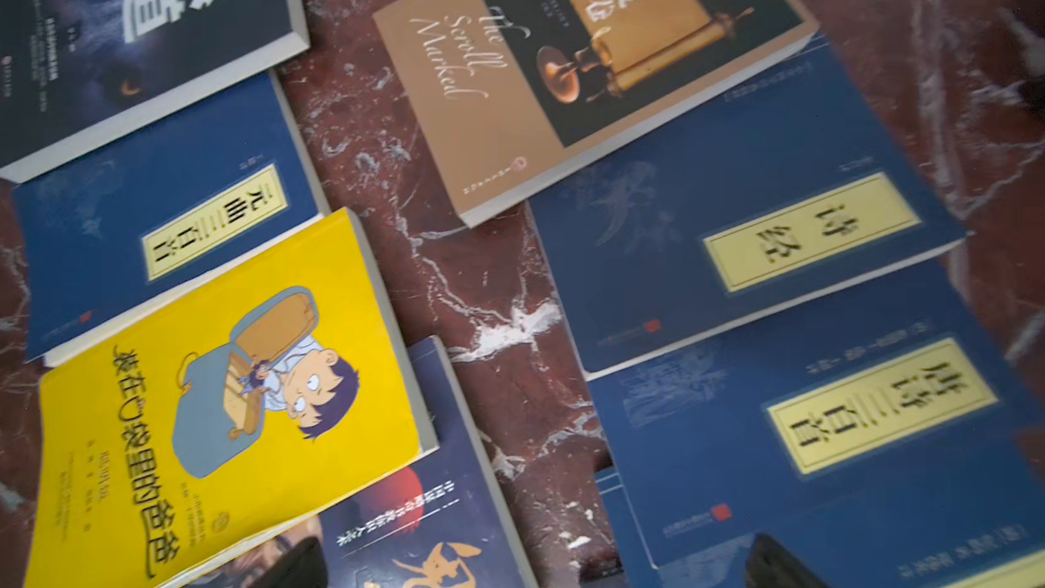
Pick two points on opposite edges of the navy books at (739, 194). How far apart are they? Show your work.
Physical size ≈ 18.3 cm
Opposite edges: (549, 264), (890, 140)
Apparent size = √((890 - 549)² + (264 - 140)²) = 363 px
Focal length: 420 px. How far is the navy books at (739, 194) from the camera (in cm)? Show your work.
Depth = focal length × physical size / apparent size = 420 × 18.3 / 363 = 21.2 cm
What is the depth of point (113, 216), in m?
0.264
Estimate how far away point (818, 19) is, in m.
0.247
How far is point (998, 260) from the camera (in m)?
0.222
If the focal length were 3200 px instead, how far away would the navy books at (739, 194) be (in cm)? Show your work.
Depth = focal length × physical size / apparent size = 3200 × 18.3 / 363 = 161.3 cm
